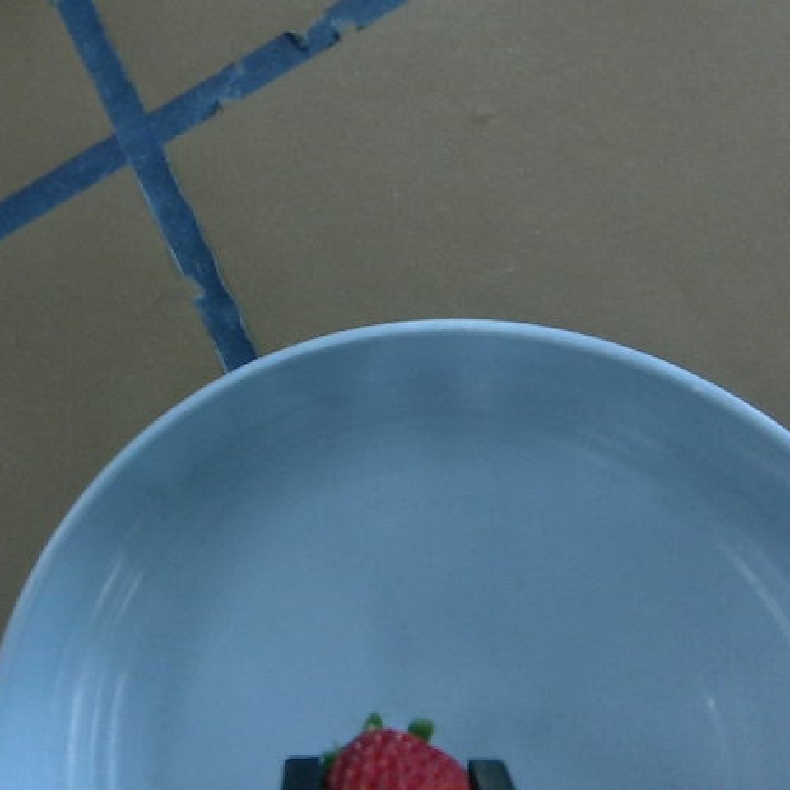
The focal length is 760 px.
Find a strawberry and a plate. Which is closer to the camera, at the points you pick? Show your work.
Strawberry: at (382, 757), depth: about 14.0 cm
Plate: at (517, 534), depth: about 16.7 cm
Compare the depths: 14.0 < 16.7
Closer to the camera: strawberry
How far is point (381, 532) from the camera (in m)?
0.173
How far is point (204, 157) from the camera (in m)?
0.196
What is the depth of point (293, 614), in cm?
17.6
